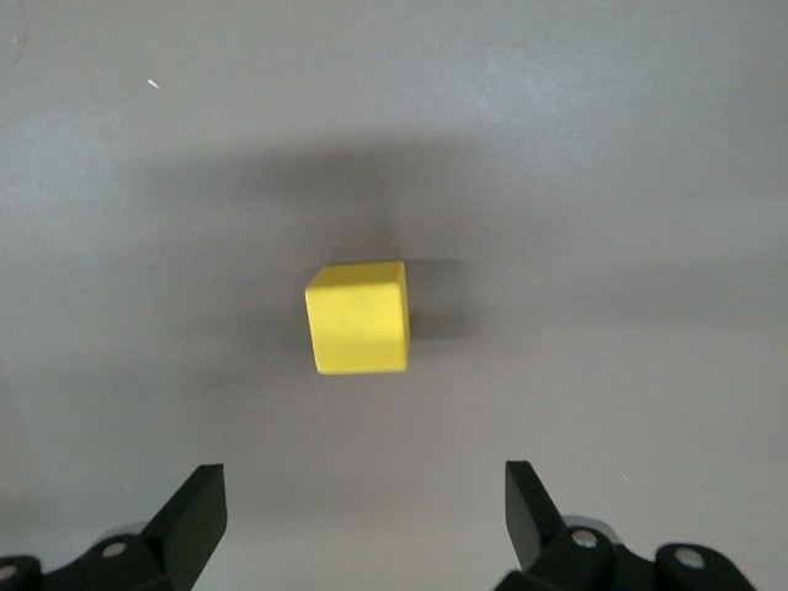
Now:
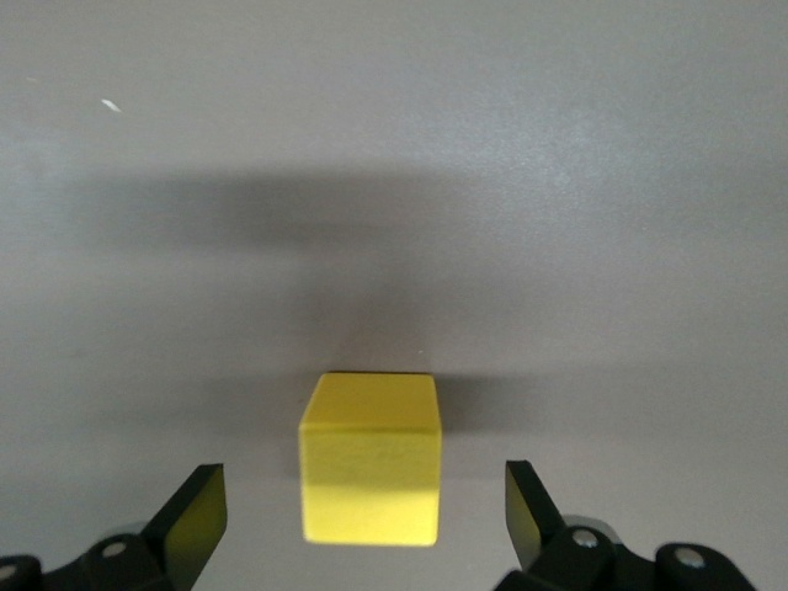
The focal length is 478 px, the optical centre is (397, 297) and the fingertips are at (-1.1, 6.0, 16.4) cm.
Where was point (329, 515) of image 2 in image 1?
[331, 353]
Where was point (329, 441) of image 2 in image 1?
[324, 298]
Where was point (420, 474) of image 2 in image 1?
[390, 318]
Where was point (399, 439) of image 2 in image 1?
[372, 293]
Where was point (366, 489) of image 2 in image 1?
[353, 332]
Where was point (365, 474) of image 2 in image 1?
[351, 322]
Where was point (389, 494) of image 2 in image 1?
[370, 334]
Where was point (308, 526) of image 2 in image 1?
[318, 362]
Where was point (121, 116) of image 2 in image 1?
[161, 91]
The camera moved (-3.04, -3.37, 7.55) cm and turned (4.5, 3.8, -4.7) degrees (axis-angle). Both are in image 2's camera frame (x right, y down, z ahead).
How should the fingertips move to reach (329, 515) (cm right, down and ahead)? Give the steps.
In image 1: (331, 353)
Lens distortion: small
With the camera's turn undone = (331, 353) rotated by (-4.5, -3.8, 4.7) degrees = (291, 385)
Disparity in y = 385 − 515 = -130 px
Pixels from centre = 385 − 297 = 88 px
Depth = (focal length × move down − pixels from centre × move ahead) ÷ disparity = (478 × (-3.37) − 88 × 7.55) ÷ (-130) = (-1610.86 − 664.4) ÷ (-130) = -2275.26 ÷ (-130) = 17.5 cm
Right of the camera = (x − centre x) × depth ÷ focal length = (329 − 397) × 17.5 ÷ 478 = -2.5 cm
Down from the camera = (y − centre y) × depth ÷ focal length = (515 − 297) × 17.5 ÷ 478 = 8.0 cm
From the fingertips = (right, down, depth) − fingertips = (-2.5, 8.0, 17.5) − (-1.1, 6.0, 16.4) = (-1.4, 2.0, 1.1) cm
Would closing now pinch that exact spot? no
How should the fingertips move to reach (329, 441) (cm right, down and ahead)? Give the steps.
In image 1: (324, 298)
Lens distortion: small
With the camera's turn undone = (324, 298) rotated by (-4.5, -3.8, 4.7) degrees = (290, 328)
Disparity in y = 328 − 441 = -113 px
Pixels from centre = 328 − 297 = 31 px
Depth = (focal length × move down − pixels from centre × move ahead) ÷ disparity = (478 × (-3.37) − 31 × 7.55) ÷ (-113) = (-1610.86 − 234.05) ÷ (-113) = -1844.91 ÷ (-113) = 16.3 cm
Right of the camera = (x − centre x) × depth ÷ focal length = (329 − 397) × 16.3 ÷ 478 = -2.3 cm
Down from the camera = (y − centre y) × depth ÷ focal length = (441 − 297) × 16.3 ÷ 478 = 4.9 cm
From the fingertips = (right, down, depth) − fingertips = (-2.3, 4.9, 16.3) − (-1.1, 6.0, 16.4) = (-1.2, -1.1, -0.1) cm
Would closing now pinch that exact spot? maybe
